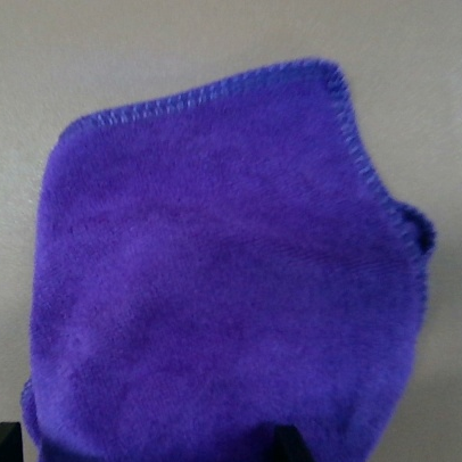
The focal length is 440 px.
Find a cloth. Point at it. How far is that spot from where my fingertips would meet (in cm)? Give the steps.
Where the fingertips would meet: at (152, 435), depth ≈ 16.4 cm
Cloth: at (224, 285), depth ≈ 14.6 cm
Ahead = object depth - fingertip depth = 14.6 - 16.4 = -1.8 cm
Right of the fingertips ≈ 2.5 cm
Down from the fingertips ≈ -5.6 cm
Distance = √(ahead² + right² + down²) = √((-1.8)² + 2.5² + (-5.6)²) = 6.4 cm
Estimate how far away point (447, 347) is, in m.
0.15
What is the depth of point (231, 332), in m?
0.14
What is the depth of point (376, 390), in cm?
14.9
